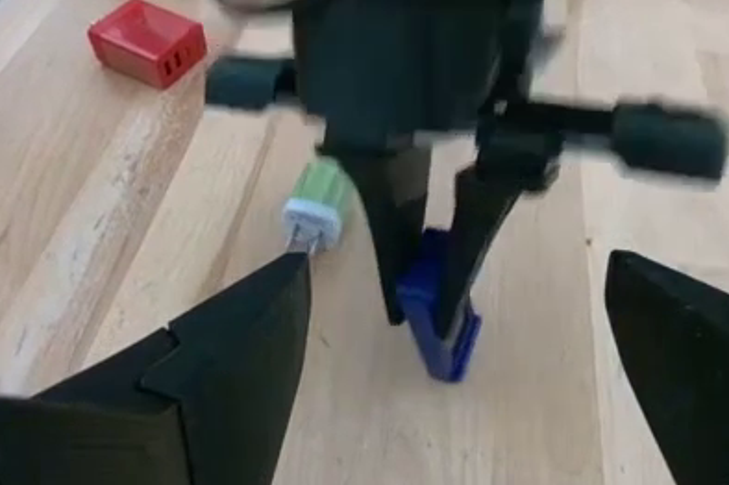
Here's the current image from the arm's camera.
The red block sits 37.1 centimetres from the camera.
In reality, the red block is 6.6 centimetres wide.
